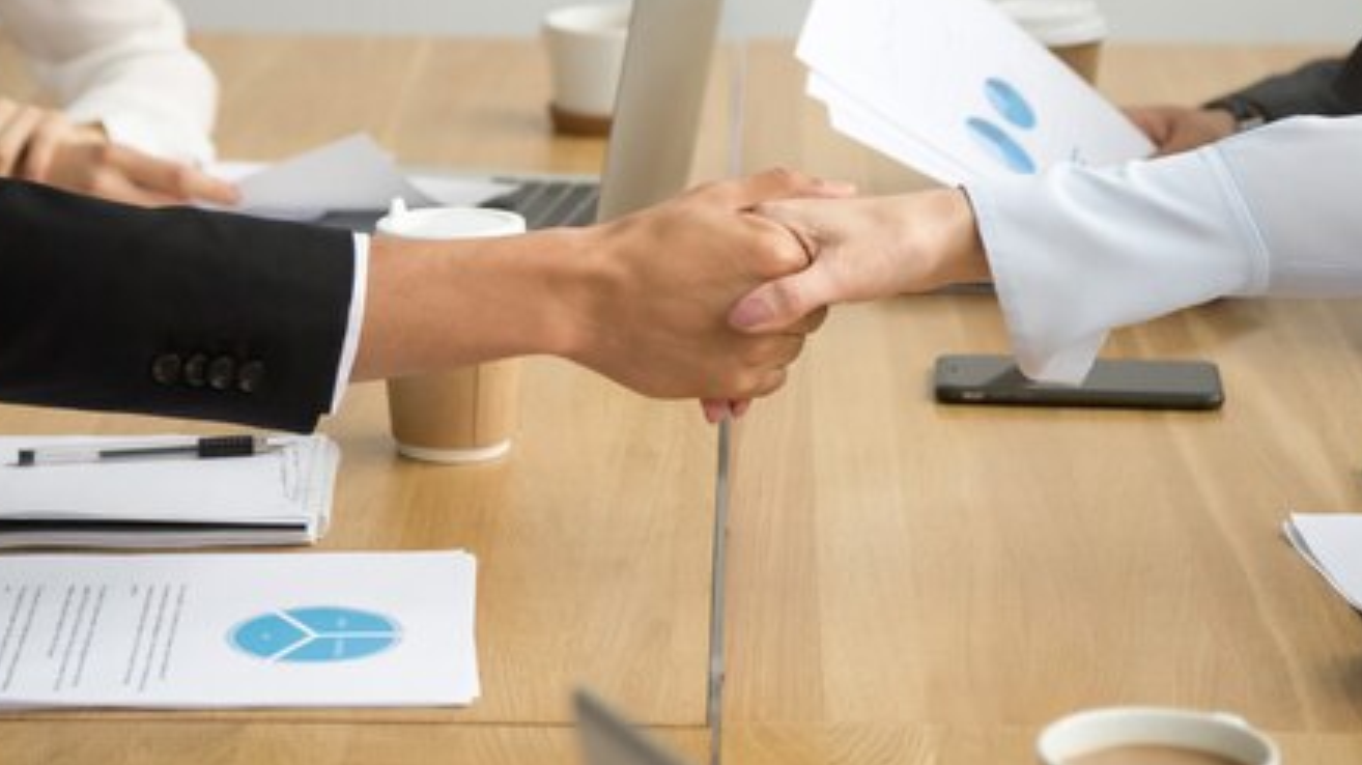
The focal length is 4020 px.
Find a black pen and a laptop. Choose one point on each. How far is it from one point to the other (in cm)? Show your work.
Black pen: pixel (150, 452), depth ≈ 190.4 cm
Laptop: pixel (648, 82), depth ≈ 220.5 cm
Offset in the image plane ≈ 29.5 cm
Depth offset = 220.5 − 190.4 = 30.1 cm
Straight-line distance = √(offset in the image plane² + depth offset²) = √(29.5² + 30.1²) = 42.1 cm
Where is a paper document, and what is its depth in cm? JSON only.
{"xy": [101, 496], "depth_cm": 184.4}
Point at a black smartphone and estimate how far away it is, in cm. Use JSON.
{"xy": [1080, 393], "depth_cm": 201.3}
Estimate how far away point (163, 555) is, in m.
1.800
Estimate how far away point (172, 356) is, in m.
1.786
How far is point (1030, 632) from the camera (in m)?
1.730
